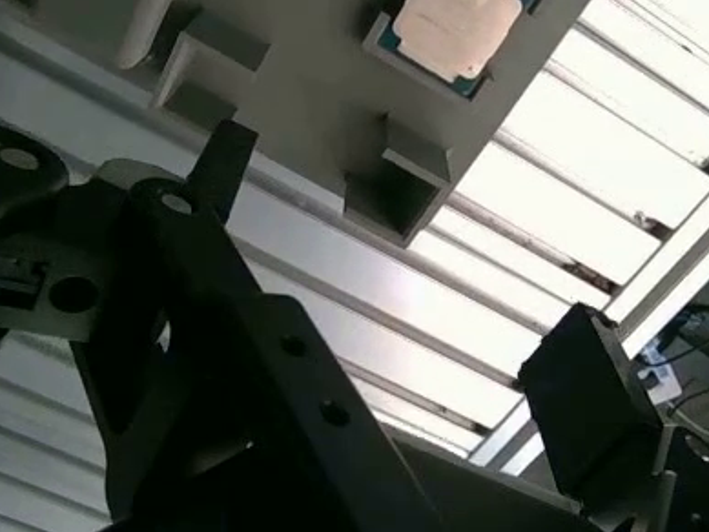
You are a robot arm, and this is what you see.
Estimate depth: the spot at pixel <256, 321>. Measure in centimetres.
8.5
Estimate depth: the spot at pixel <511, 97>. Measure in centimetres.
32.7
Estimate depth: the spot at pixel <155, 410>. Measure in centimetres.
9.4
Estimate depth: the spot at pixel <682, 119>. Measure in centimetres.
33.6
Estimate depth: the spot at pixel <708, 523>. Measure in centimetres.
9.2
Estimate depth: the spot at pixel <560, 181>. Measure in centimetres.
35.4
